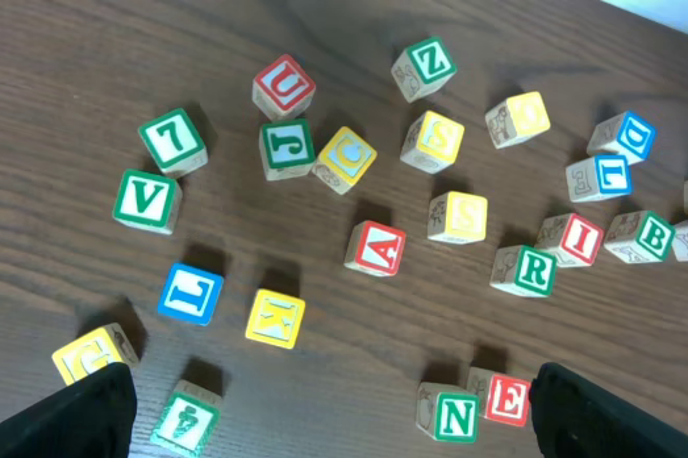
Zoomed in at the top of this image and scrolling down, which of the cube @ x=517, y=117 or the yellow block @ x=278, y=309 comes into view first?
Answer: the cube
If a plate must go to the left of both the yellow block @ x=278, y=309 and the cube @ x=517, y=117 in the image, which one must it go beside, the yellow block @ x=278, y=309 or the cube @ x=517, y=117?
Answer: the yellow block
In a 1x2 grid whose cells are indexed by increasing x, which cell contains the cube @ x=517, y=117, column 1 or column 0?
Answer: column 1
